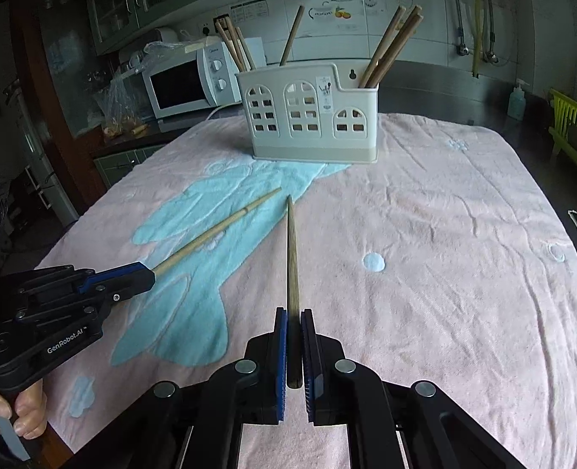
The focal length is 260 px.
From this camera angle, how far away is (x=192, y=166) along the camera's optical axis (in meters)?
0.43

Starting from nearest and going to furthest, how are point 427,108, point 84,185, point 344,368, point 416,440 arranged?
point 416,440, point 344,368, point 427,108, point 84,185

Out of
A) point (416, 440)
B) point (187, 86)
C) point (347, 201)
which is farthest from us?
point (187, 86)

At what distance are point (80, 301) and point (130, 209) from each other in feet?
0.91

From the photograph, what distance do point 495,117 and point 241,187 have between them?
3.626ft

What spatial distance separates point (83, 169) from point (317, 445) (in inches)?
56.15

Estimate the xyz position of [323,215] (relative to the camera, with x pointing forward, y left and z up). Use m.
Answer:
(0.272, -0.036, 0.020)

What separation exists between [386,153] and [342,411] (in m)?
0.38

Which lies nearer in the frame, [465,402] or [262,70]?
[465,402]

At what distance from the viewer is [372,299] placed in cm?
18.8

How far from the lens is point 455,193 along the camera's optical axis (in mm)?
271

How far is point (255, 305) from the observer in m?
0.20

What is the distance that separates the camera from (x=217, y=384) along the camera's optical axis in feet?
0.21

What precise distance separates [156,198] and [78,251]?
0.15 m

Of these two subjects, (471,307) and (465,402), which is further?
(471,307)

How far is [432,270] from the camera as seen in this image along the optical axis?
19.8 cm

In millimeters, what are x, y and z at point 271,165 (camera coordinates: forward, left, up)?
(376, 26, 102)

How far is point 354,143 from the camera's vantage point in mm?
332

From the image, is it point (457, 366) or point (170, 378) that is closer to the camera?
point (457, 366)

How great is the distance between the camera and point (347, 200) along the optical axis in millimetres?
285

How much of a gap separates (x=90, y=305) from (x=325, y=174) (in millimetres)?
299

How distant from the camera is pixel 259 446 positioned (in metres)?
0.12

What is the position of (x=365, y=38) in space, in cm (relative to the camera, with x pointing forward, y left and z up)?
(80.7, -30.6, 79.8)
